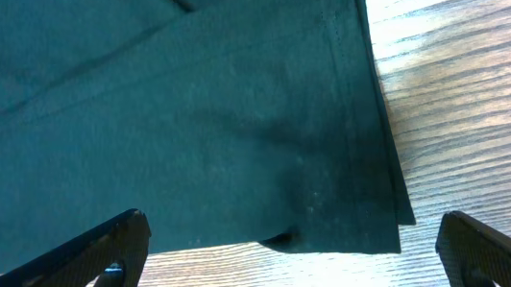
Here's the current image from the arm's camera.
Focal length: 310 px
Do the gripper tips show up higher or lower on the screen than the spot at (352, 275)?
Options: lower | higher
higher
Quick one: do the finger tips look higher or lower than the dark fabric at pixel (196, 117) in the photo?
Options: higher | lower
lower
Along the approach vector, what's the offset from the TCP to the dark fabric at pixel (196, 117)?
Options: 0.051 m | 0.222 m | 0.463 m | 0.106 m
0.106 m
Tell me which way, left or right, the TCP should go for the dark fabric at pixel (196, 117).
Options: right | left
left
